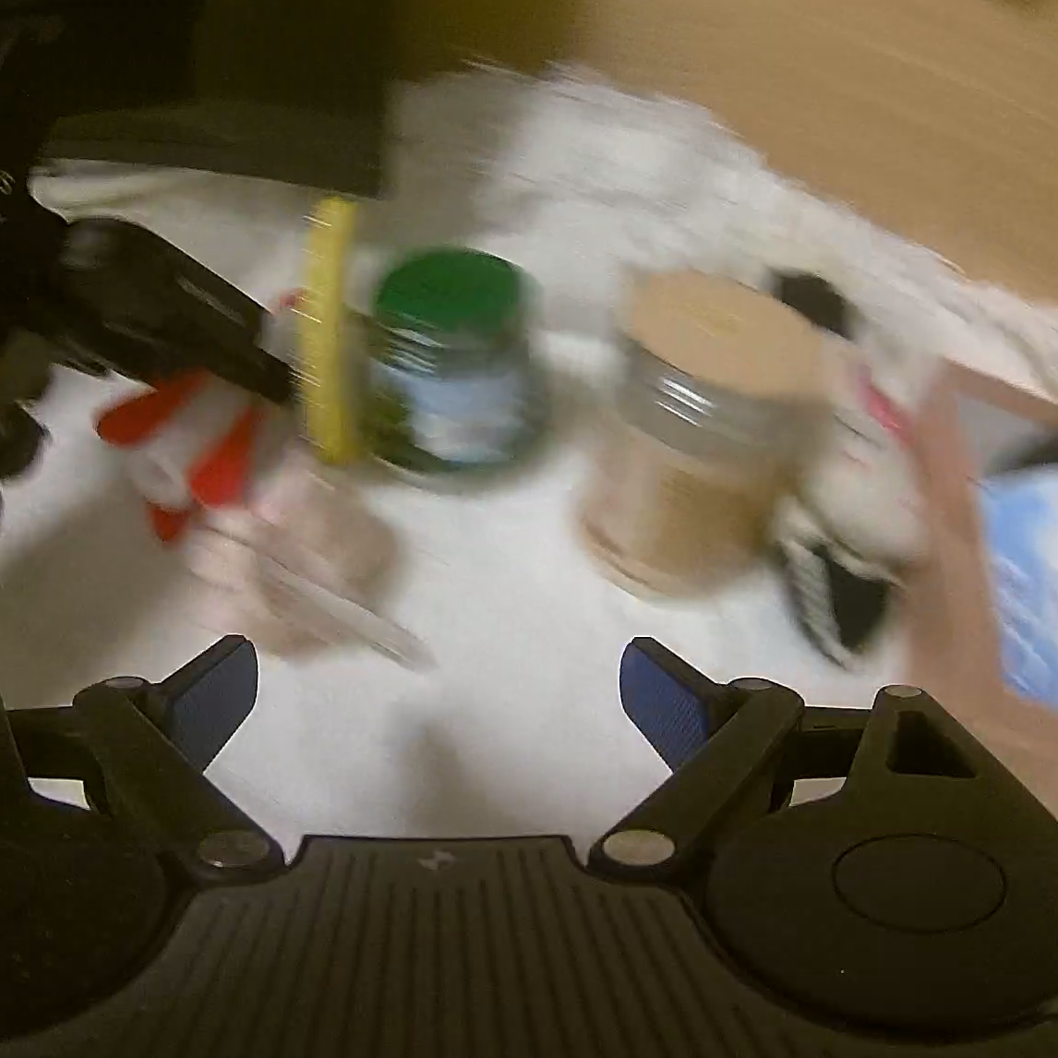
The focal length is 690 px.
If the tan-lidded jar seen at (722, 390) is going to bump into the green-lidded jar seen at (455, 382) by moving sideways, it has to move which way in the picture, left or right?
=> left
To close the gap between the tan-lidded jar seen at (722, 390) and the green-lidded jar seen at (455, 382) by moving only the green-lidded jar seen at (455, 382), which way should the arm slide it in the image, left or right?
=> right
